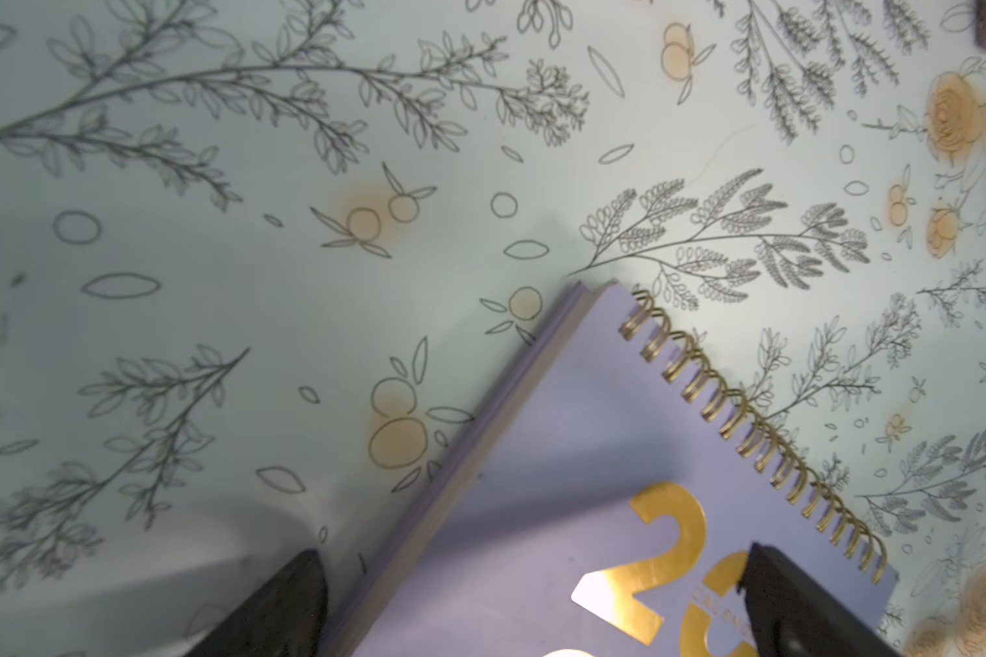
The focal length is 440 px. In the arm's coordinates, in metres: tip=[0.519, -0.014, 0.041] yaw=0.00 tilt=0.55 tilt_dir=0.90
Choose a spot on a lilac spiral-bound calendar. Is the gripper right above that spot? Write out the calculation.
Lilac spiral-bound calendar: at (549, 583)
Going straight down, the gripper lands at: (511, 534)
Gap right in the image ≈ 0.011 m
Gap up in the image ≈ -0.014 m
Image right, in the arm's axes = (cos(yaw), sin(yaw)) = (cos(0.00), sin(0.00)) = (1.000, 0.000)
Image up, in the arm's axes = (-sin(yaw), cos(yaw)) = (0.000, 1.000)
Move = gap right × image right + gap up × image up = 0.011 × (1.000, 0.000) + (-0.014) × (0.000, 1.000) = (0.011, -0.014) m
Goal = tip + move = (0.519, -0.014) + (0.011, -0.014) = (0.530, -0.028) m
Length of the move = √(0.011² + (-0.014)²) = 0.018 m
Lined up (within 0.02 m)? 0.018 < 0.02, so yes
